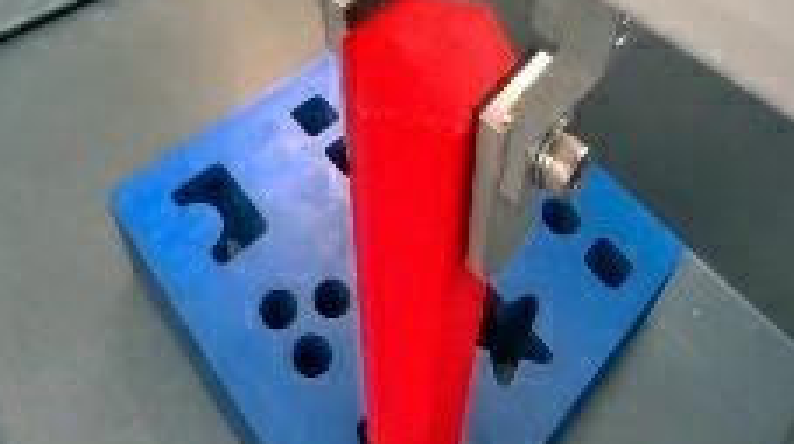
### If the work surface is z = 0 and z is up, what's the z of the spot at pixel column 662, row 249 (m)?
It's 0.048 meters up.

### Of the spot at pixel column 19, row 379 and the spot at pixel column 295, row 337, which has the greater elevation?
It's the spot at pixel column 295, row 337.

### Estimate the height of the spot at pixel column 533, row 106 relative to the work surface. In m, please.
It's 0.199 meters up.

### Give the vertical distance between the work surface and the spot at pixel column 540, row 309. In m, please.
It's 0.049 meters up.

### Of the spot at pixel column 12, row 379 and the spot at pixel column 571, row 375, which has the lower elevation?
The spot at pixel column 12, row 379 is lower.

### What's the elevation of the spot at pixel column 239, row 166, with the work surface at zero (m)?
Its height is 0.049 meters.

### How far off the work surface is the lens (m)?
It's 0.269 meters up.

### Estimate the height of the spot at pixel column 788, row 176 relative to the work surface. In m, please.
It's 0.063 meters up.

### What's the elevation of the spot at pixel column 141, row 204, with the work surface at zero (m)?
Its height is 0.049 meters.

